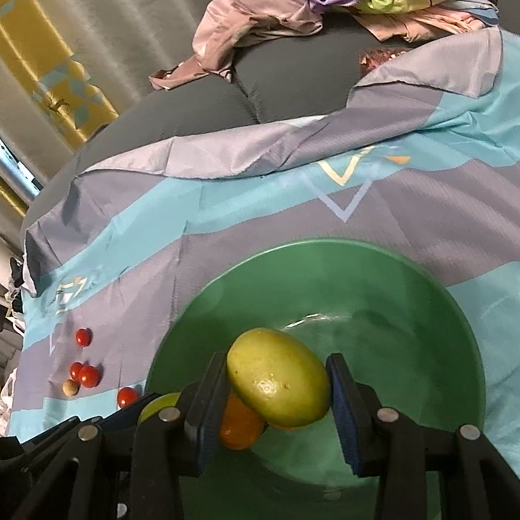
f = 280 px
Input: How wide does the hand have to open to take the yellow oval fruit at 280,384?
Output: Around 3.2 centimeters, I'd say.
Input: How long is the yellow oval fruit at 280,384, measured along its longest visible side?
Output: About 4.6 centimeters.
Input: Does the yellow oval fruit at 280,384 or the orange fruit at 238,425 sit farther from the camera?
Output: the orange fruit
